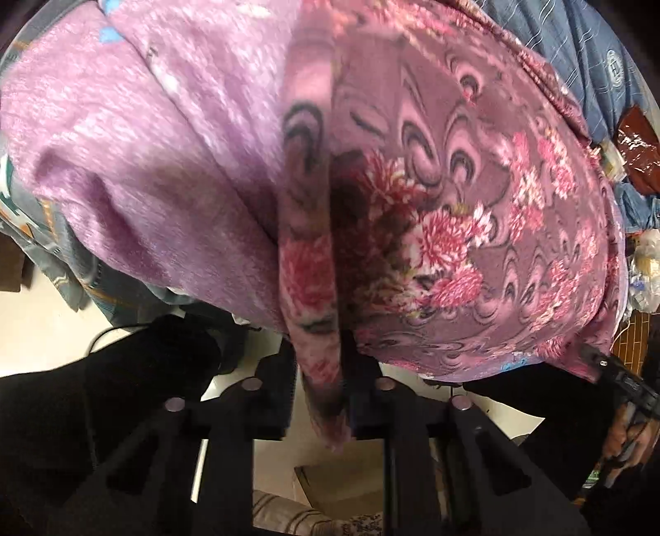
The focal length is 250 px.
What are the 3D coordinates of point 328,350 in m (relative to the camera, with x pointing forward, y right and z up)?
(0.084, 0.004, -0.028)

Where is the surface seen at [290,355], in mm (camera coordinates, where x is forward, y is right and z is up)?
(92, -10, -32)

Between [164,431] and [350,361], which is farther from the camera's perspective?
[350,361]

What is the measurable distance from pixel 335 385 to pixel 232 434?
0.047m

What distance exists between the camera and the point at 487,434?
51 mm

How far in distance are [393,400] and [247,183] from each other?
0.081 metres

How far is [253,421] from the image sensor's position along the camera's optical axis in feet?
0.209

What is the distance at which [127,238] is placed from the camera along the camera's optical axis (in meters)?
0.078

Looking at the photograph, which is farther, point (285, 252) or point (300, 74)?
point (285, 252)

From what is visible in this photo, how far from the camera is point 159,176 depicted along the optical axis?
0.214ft

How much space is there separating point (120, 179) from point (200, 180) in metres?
0.032

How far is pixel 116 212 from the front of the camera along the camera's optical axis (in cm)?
7.1

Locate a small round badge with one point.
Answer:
[615,62]

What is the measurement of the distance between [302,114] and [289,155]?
1.2 centimetres

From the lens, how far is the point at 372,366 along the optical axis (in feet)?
0.285

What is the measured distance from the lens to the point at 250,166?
69 millimetres

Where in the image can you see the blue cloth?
(585, 49)

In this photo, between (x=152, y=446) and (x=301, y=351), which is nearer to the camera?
(x=152, y=446)

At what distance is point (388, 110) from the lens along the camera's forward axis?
0.066 metres
